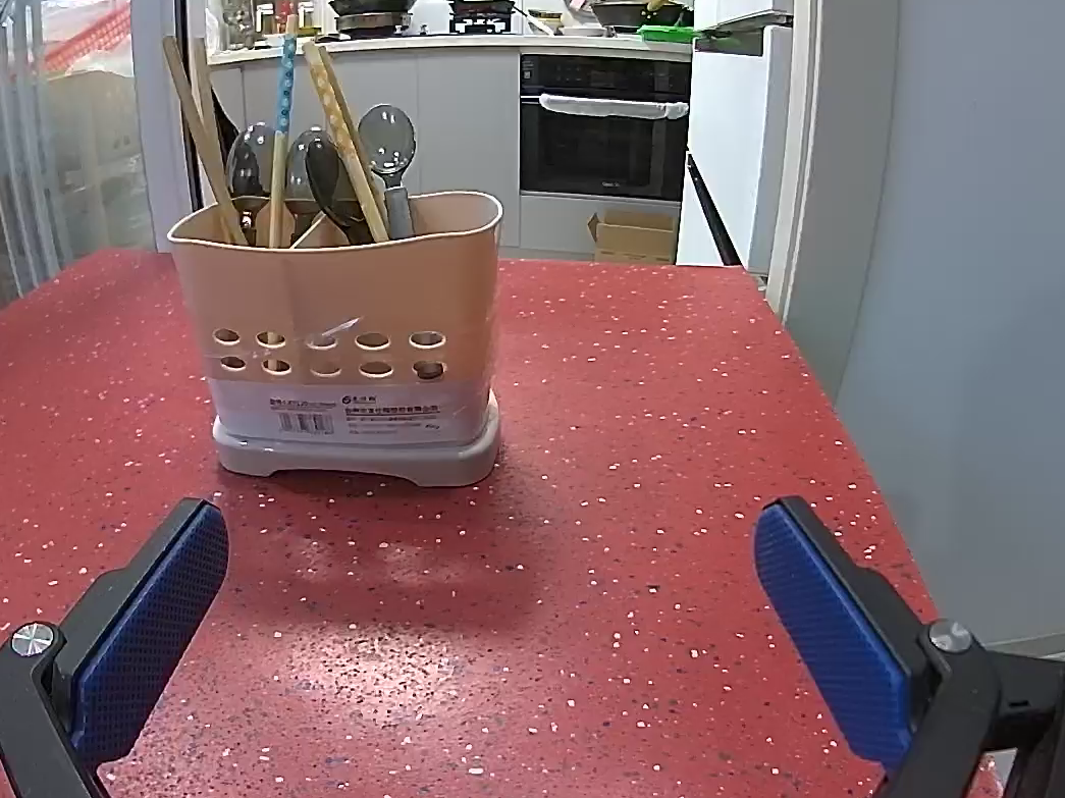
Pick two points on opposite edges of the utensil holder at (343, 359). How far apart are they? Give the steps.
Actual span: about 12.3 cm
Edges: (335, 226), (335, 469)
Span in the image = 469 - 226 = 243 px
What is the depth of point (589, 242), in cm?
205.3
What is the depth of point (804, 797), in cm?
14.7
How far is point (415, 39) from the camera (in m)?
1.879
